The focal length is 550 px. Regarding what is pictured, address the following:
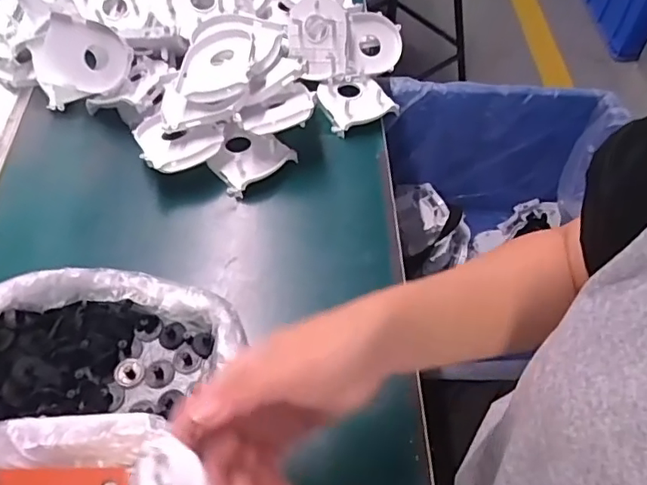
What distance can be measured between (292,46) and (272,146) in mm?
128

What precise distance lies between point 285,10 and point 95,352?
0.42 m

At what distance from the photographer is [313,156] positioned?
0.53 metres

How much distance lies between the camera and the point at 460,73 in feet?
4.94

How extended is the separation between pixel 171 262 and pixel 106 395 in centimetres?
11.3

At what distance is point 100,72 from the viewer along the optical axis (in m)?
0.53

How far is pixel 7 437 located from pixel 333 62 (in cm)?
41.3

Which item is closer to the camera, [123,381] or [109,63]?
[123,381]

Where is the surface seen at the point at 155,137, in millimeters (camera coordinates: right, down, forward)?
(-150, -95, 504)

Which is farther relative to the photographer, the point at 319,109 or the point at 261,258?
the point at 319,109

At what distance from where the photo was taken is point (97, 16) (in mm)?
546

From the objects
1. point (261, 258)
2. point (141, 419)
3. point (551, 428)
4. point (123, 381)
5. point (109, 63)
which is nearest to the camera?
point (551, 428)

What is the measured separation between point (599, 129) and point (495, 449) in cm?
55.9

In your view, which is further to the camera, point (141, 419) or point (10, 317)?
point (10, 317)

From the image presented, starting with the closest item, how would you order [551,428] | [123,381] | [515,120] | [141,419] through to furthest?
[551,428] < [141,419] < [123,381] < [515,120]

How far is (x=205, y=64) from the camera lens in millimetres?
503

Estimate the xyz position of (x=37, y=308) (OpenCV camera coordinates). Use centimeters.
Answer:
(-20.1, 4.6, 40.7)

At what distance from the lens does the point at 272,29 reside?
0.54 m

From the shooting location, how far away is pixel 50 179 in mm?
511

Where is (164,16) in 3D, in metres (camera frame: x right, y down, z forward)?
(-0.161, -0.231, 0.570)

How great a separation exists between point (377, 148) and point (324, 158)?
53 millimetres

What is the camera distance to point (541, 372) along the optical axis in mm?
291

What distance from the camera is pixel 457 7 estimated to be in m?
1.35
